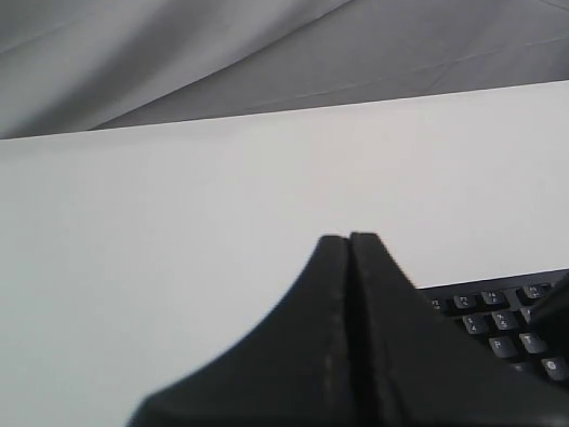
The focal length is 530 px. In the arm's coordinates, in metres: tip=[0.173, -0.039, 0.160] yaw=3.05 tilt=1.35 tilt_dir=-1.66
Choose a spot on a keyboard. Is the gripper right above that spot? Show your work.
Keyboard: at (508, 322)
Going straight down, the gripper lands: below the picture
Offset right in the picture ≈ 0.094 m
Offset up in the picture ≈ 0.132 m
Picture right, in the arm's axes = (cos(yaw), sin(yaw)) = (cos(3.05), sin(3.05)) = (-0.996, 0.091)
Picture up, in the arm's axes = (-sin(yaw), cos(yaw)) = (-0.091, -0.996)
Move = offset right × picture right + offset up × picture up = 0.094 × (-0.996, 0.091) + 0.132 × (-0.091, -0.996) = (-0.106, -0.123) m
Target = tip + move = (0.173, -0.039) + (-0.106, -0.123) = (0.067, -0.162) m
Distance to move = √((-0.106)² + (-0.123)²) = 0.162 m
Lined up (within 0.02 m)? 0.162 ≥ 0.02, so no
